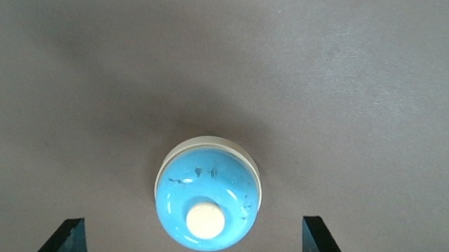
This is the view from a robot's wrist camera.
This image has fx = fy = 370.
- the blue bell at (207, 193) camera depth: 19.1 centimetres
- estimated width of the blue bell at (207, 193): 5.9 centimetres
